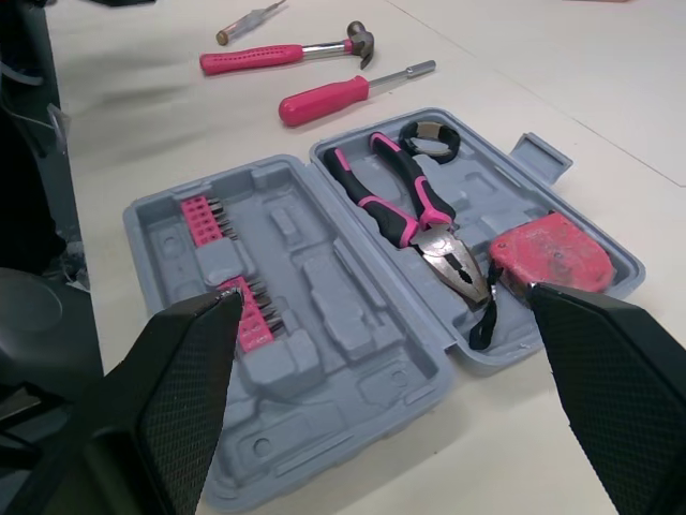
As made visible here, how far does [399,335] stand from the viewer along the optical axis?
0.22 metres

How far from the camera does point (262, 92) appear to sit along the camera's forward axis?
41.7cm

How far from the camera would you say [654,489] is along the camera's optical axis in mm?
62

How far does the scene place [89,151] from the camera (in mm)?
352

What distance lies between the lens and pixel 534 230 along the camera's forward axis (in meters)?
0.25

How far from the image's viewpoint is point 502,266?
0.24 m

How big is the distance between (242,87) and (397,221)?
0.26 m

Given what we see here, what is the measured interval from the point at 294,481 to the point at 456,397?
0.09 m

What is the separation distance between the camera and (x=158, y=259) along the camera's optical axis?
26.4 centimetres

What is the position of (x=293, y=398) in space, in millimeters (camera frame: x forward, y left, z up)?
(205, 25, -70)

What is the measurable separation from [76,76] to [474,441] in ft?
1.63

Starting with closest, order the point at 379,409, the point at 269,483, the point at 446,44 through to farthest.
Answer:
the point at 269,483 < the point at 379,409 < the point at 446,44

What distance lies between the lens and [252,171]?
292 millimetres

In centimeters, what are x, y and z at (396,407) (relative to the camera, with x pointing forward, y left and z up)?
(18.9, -2.3, -6.8)

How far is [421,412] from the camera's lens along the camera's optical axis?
191mm

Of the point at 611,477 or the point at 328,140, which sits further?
the point at 328,140

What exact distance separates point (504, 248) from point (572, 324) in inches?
6.51

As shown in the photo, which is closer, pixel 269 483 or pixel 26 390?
pixel 269 483

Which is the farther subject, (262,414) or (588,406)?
(262,414)

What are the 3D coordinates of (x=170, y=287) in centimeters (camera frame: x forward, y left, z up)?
(25.0, 10.4, -1.9)

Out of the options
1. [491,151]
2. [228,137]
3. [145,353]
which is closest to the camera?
[145,353]

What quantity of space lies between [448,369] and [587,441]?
120mm

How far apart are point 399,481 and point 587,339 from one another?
14.1 cm
